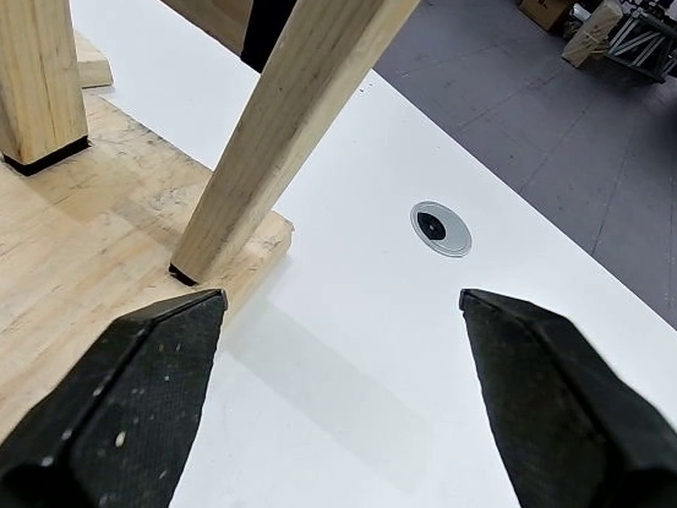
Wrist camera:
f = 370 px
What is the Euclidean distance between the surface at <289, 91> and the surface at <320, 371>?
0.149 m
What's the distance from my viewpoint to the surface at <320, 371>?
0.209 m
Estimate how far the surface at <63, 180> lies from the surface at <129, 244> in the physical scene.
0.052 m
How far away from the viewer does the surface at <129, 244> sit?
0.192 m
Let me check the distance from the surface at <429, 278> to the surface at <400, 393>.
0.099 m
Which of the surface at <400, 393> and the surface at <429, 278> is the camera farther from?
The surface at <429, 278>
